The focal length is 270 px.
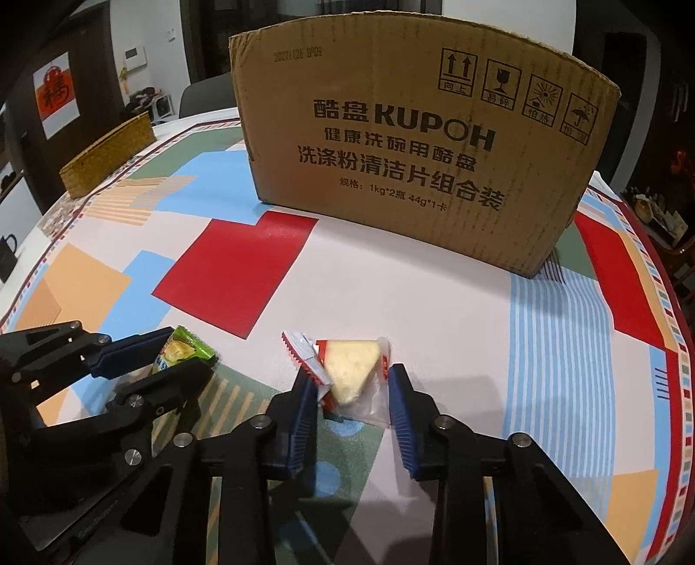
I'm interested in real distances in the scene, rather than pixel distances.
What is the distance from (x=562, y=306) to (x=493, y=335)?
0.072 m

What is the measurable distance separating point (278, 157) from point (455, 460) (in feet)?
0.660

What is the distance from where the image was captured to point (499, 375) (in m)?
0.126

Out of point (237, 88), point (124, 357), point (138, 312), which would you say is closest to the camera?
point (124, 357)

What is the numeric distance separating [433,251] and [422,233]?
1.5cm

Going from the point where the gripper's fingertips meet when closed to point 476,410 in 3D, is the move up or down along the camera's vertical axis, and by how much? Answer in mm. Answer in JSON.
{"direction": "down", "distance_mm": 19}

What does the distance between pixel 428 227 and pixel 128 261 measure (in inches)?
10.29

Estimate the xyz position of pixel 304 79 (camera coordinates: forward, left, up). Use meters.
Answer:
(0.115, 0.027, 0.127)

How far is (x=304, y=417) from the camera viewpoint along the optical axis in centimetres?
9.0

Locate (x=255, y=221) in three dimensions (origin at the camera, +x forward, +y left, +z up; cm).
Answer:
(20.3, 7.8, 6.4)

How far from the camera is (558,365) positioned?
12.7 centimetres

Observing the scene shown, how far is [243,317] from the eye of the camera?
0.151 meters

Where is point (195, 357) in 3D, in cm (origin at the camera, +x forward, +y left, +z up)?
(11.9, 8.1, -3.0)

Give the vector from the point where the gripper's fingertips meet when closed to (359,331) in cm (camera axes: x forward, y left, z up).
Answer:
(1.5, -0.3, 1.9)

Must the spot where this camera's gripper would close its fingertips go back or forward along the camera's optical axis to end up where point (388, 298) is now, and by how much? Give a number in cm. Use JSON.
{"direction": "forward", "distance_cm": 2.8}

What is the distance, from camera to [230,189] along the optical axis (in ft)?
0.791

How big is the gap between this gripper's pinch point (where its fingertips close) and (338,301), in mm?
45

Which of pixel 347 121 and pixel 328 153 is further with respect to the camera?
pixel 328 153

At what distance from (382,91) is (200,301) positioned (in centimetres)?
16.7

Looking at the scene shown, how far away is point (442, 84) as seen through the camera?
0.093m

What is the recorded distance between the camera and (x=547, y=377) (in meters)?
0.123

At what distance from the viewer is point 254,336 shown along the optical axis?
0.143 metres

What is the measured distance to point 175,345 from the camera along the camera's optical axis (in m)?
0.121

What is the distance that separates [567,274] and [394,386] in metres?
0.185

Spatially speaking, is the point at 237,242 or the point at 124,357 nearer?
the point at 124,357

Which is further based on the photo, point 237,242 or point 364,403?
point 237,242

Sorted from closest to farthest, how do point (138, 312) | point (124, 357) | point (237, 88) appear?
point (124, 357) < point (237, 88) < point (138, 312)
